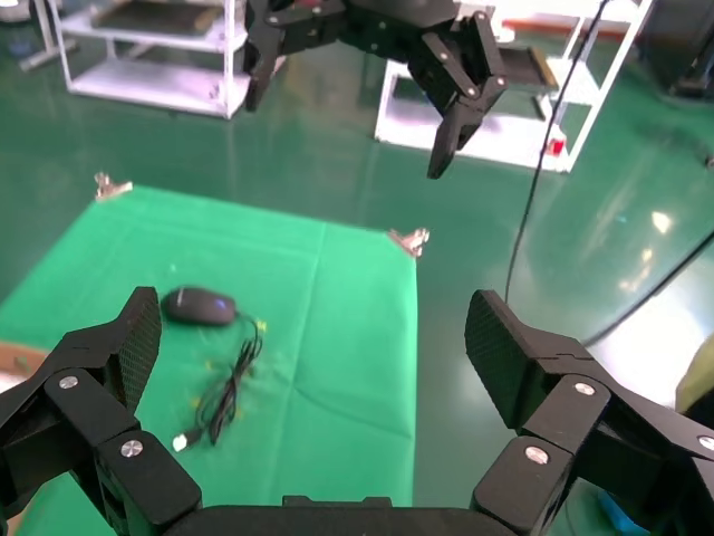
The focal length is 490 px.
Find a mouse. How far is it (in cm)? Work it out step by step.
Position in the image: (195, 306)
Opposite edges: (197, 324), (201, 288)
Apparent span = sqrt((201 - 197)**2 + (324 - 288)**2) = 36 px
Real span ~ 5.2 cm
Depth = focal length * real span / apparent span = 490 * 5.2 / 36 = 70.8 cm
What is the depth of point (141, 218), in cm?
87.3
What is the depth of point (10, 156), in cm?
221.4
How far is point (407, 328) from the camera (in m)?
0.719
